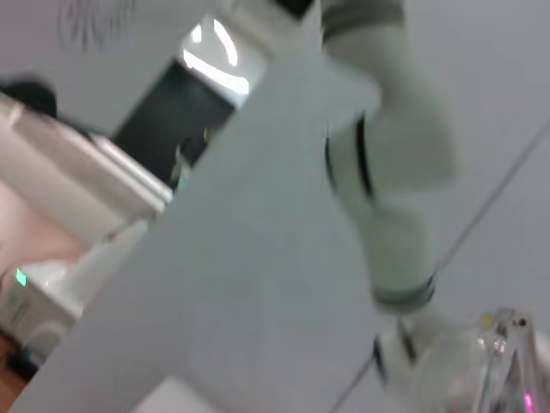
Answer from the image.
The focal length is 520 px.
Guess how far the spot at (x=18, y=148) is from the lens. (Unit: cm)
344 cm.
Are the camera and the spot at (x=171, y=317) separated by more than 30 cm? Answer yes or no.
Yes.
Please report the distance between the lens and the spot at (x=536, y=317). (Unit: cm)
74 cm.
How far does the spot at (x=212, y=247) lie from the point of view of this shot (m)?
0.78 m.
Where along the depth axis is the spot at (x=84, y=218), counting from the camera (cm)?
323 cm.
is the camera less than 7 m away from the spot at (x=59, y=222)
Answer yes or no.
Yes.
